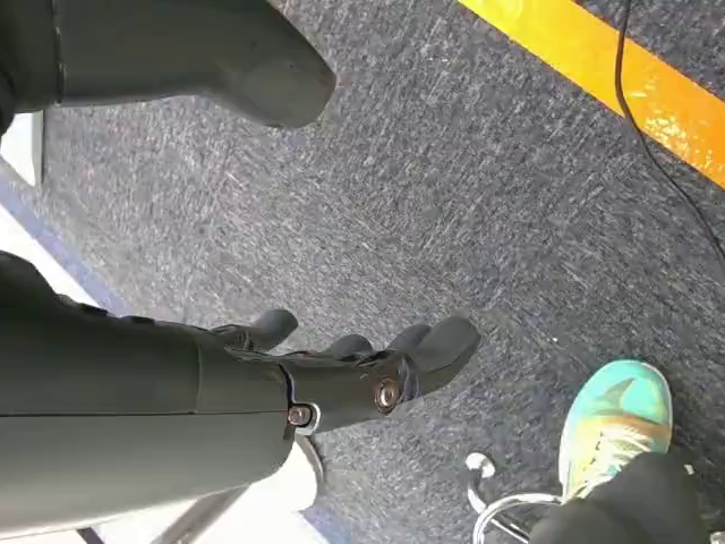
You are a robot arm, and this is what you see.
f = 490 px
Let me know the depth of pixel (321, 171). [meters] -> 0.783 m
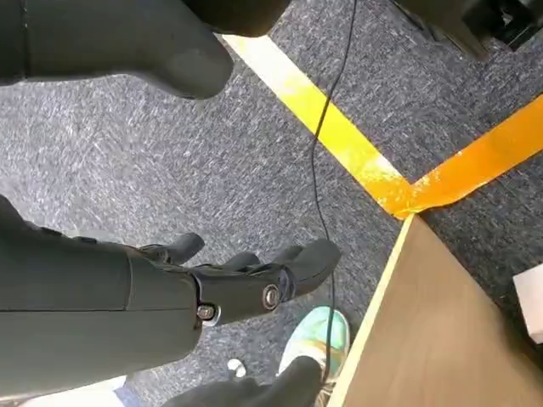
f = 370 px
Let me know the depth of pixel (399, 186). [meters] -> 0.634 m
